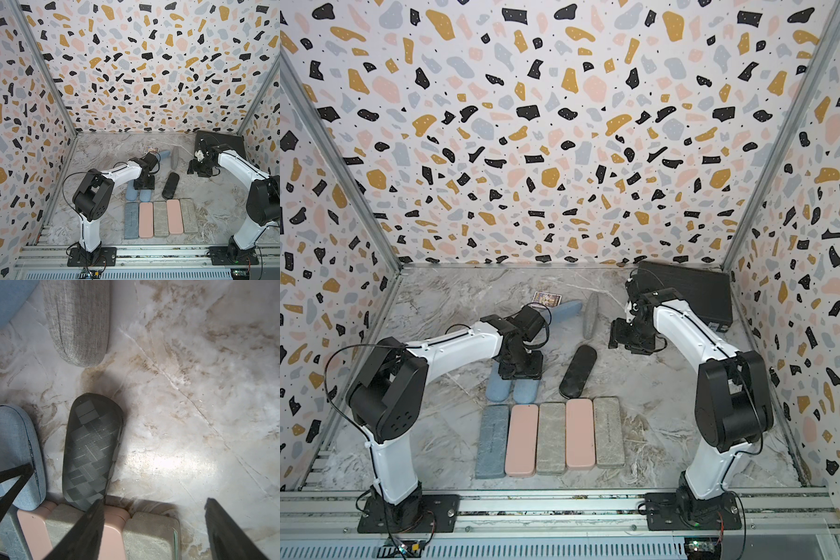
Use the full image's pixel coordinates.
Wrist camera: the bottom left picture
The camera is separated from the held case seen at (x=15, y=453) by 0.216 m.
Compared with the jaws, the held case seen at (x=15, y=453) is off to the left.
